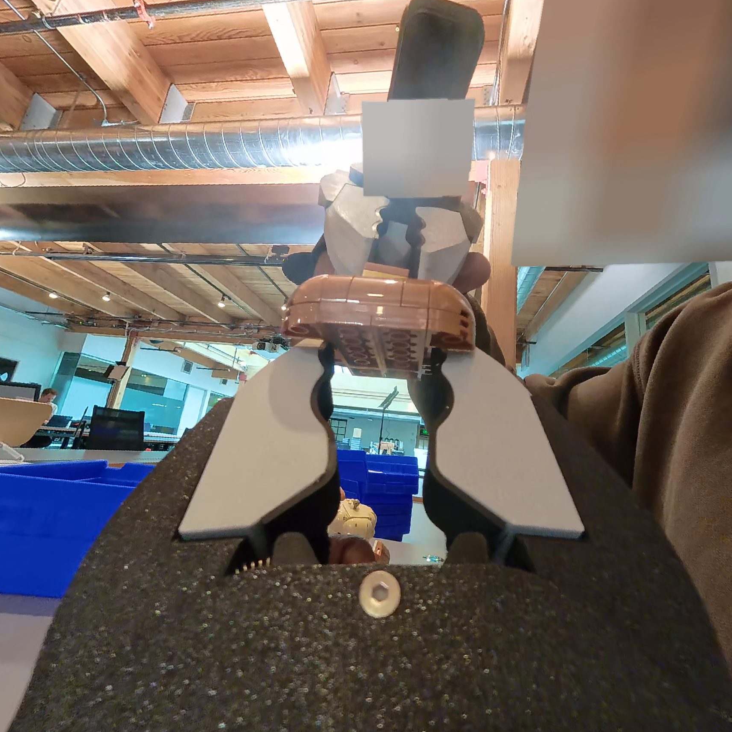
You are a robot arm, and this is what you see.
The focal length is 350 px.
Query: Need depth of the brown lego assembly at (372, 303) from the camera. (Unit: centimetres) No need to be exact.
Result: 10 centimetres
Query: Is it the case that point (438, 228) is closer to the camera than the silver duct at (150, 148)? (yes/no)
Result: yes
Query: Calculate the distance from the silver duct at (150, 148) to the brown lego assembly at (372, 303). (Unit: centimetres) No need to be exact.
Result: 289 centimetres
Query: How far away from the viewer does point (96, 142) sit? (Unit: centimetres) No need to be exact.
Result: 232 centimetres
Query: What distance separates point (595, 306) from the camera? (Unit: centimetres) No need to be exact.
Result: 347 centimetres
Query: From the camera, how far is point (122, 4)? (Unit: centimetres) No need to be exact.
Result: 217 centimetres
